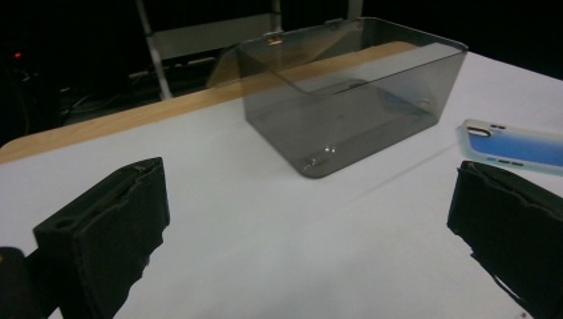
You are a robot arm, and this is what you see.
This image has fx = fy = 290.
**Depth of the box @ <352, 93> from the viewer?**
The box @ <352, 93> sits about 25.7cm away.

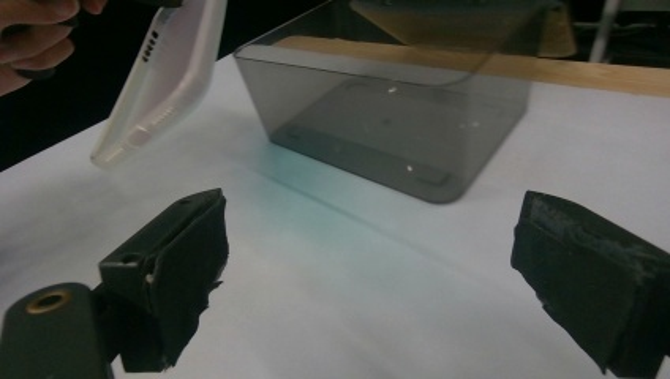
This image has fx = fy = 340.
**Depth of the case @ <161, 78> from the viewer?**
The case @ <161, 78> sits about 18.5cm away.

